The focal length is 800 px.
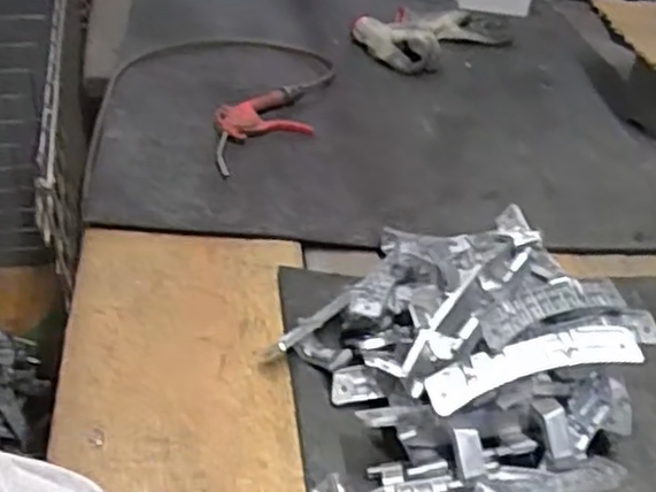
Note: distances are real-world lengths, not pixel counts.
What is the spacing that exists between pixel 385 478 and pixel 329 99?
686mm

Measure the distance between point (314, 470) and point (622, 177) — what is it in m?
0.643

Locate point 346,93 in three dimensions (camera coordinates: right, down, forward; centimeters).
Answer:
(2.7, -22.7, 119.3)

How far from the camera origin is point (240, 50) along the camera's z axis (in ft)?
4.230

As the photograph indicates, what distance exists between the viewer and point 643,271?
0.916 meters

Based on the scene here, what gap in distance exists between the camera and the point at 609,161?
1.089 meters

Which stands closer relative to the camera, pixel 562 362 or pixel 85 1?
pixel 562 362

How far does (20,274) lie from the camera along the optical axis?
66.49 inches

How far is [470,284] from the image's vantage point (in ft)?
2.072

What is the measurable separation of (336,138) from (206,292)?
0.372 m

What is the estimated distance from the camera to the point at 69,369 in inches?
26.51

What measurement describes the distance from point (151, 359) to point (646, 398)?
1.496 ft

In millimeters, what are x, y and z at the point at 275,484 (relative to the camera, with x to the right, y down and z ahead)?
(-41, 186, 620)

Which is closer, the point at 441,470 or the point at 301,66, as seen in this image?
the point at 441,470

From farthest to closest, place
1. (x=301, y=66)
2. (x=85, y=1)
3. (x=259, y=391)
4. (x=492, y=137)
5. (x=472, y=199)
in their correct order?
(x=85, y=1), (x=301, y=66), (x=492, y=137), (x=472, y=199), (x=259, y=391)

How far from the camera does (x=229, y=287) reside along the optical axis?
2.607 feet

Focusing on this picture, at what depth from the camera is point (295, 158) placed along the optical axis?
1.006m

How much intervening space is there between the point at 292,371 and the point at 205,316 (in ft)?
0.348

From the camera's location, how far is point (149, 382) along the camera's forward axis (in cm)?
68.8

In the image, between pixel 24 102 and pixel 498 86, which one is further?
pixel 24 102

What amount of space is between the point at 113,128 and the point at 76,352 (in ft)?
1.350

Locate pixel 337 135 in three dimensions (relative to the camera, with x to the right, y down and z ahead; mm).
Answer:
(12, -151, 1089)

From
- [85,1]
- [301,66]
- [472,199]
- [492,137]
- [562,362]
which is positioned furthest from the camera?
[85,1]
